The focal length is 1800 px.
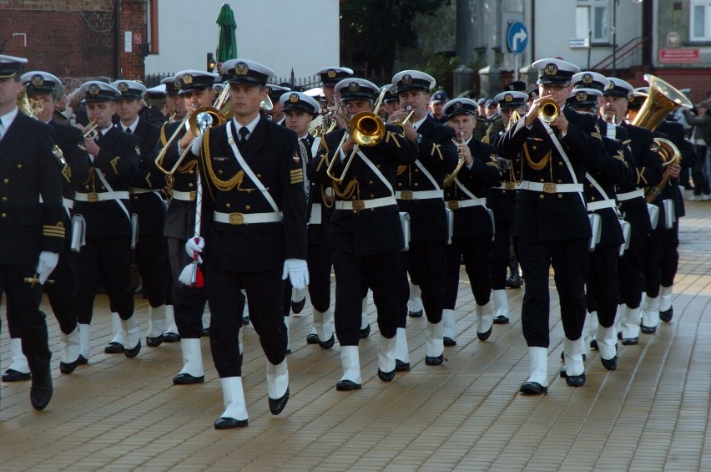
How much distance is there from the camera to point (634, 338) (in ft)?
49.5

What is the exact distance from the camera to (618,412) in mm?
11402

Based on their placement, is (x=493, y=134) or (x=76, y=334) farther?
(x=493, y=134)

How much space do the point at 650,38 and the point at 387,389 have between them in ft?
151

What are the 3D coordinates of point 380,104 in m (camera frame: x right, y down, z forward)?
(0.18, -0.95, 13.04)

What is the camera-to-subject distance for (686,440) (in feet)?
33.7

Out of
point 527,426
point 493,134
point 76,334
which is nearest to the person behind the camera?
point 527,426

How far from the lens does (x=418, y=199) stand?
551 inches

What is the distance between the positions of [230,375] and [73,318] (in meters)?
2.65

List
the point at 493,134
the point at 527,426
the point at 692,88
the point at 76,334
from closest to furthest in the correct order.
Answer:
the point at 527,426 < the point at 76,334 < the point at 493,134 < the point at 692,88

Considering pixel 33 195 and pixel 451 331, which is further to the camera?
pixel 451 331

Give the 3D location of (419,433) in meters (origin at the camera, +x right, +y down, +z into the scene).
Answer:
(0.38, 1.17, 10.61)

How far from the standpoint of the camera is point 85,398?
12158 mm

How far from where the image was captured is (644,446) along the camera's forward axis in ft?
33.1

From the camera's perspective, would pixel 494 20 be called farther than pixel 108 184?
Yes

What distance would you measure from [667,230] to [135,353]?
17.1ft

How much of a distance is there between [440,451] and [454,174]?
560 centimetres

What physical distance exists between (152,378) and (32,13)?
1305 inches

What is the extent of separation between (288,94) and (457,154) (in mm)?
1707

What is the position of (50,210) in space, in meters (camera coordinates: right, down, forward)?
(-1.87, -0.16, 11.03)

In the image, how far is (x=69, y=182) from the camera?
1305cm

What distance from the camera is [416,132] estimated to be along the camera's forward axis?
12.6m

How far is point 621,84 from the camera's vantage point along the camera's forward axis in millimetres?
14436
